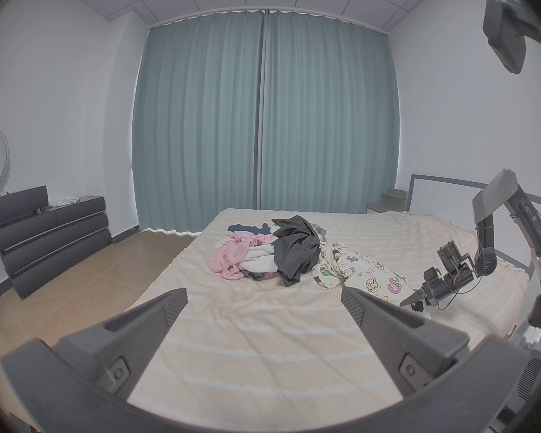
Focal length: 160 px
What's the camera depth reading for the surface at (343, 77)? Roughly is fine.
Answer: 1.4 m
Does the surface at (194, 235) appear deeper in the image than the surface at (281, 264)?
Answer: Yes
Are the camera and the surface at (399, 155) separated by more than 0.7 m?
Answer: Yes
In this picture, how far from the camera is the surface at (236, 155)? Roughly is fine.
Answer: 1.6 m
